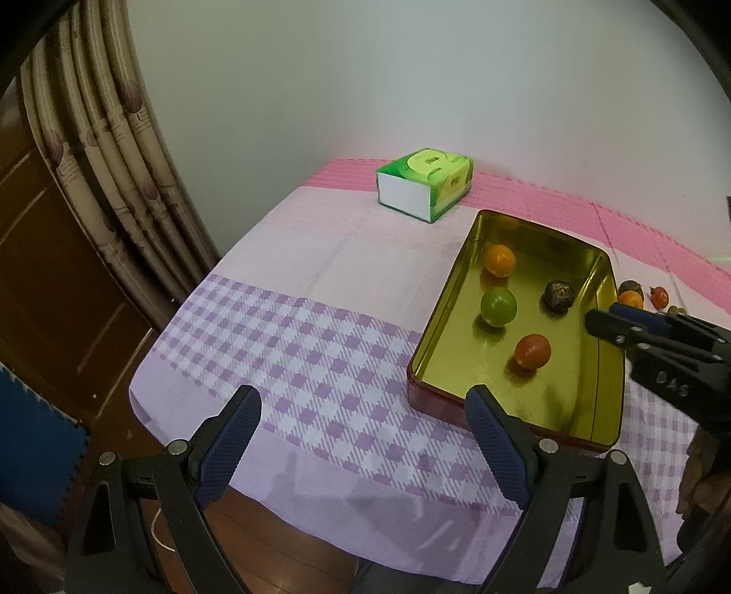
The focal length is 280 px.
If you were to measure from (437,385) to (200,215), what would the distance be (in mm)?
1090

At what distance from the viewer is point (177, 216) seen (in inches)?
33.47

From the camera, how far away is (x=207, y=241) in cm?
101.9

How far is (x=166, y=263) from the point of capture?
2.813ft

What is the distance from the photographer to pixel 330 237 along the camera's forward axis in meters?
0.368

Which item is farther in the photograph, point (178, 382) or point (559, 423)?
point (178, 382)

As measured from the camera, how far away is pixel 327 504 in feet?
0.559

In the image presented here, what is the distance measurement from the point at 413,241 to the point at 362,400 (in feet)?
0.688

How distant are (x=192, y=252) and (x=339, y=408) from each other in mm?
1077

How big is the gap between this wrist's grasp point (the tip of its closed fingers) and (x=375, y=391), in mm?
101

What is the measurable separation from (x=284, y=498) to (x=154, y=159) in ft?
3.489

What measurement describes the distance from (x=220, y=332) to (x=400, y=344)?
0.196 metres

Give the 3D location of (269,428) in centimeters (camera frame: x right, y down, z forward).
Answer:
(-7.9, 9.9, 21.2)

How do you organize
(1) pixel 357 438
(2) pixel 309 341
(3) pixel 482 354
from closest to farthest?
(1) pixel 357 438 < (3) pixel 482 354 < (2) pixel 309 341

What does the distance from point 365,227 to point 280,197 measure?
0.471 m

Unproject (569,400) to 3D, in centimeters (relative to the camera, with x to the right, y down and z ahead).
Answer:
(18.2, 7.9, 19.2)

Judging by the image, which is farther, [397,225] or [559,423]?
[397,225]

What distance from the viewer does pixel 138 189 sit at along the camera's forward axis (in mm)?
663

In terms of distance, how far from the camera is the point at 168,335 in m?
0.292

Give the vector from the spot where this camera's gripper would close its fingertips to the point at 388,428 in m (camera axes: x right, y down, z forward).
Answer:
(0.019, 0.057, 0.075)

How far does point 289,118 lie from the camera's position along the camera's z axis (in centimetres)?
51.9

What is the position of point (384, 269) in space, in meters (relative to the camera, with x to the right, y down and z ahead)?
(0.023, -0.046, 0.315)

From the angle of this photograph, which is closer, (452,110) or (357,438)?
(357,438)

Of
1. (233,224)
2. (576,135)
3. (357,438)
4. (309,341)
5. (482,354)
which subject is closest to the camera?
(357,438)

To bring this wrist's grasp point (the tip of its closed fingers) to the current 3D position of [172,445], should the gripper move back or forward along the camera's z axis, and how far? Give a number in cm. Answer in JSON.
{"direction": "back", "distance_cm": 6.6}

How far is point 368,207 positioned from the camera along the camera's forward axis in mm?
408

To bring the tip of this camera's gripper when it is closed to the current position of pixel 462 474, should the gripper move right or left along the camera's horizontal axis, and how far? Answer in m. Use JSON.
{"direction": "right", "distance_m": 0.073}
